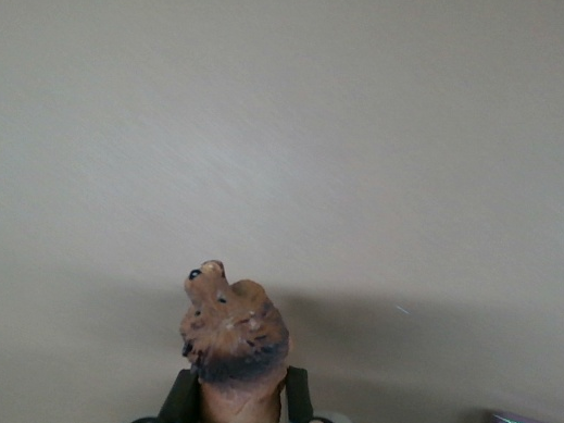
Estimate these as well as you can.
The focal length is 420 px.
Q1. Along the viewing direction, how far away is the lion statue @ (235, 339)?
A1. about 0.114 m

Q2. So how far away from us is point (561, 126) in this picture?
A2. about 0.220 m

Q3. Given 0.1 m, is point (249, 176) nearer the camera than that? Return a boolean.
A3. false

Q4. Give me the range from the camera to point (177, 307).
A4. about 0.214 m

Q5. Could you estimate how far point (21, 71) is from the camera?
A5. about 0.222 m

Q6. Find the depth of point (224, 223).
A6. about 0.217 m

Q7. the depth at point (421, 108)?
A7. about 0.220 m

Q8. Estimate depth: point (556, 373).
A8. about 0.212 m

